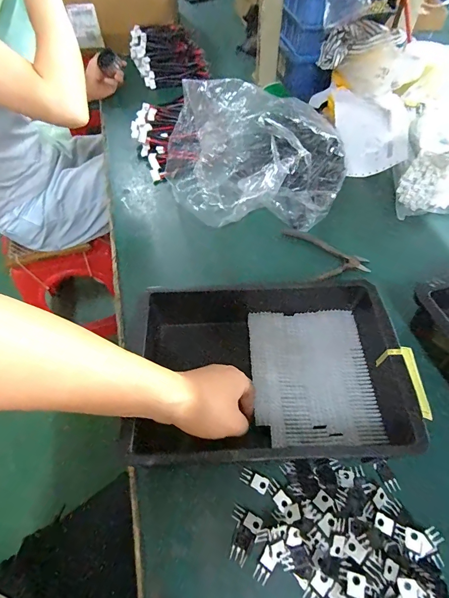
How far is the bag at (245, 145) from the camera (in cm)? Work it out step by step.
Endpoints: (167, 155), (344, 155)
Real size ≈ 31.7 cm
Apparent size = 344 − 167 = 177 px
Focal length ≈ 340 px
Distance = focal length × real size ÷ apparent size = 340 × 31.7 ÷ 177 = 60.9 cm
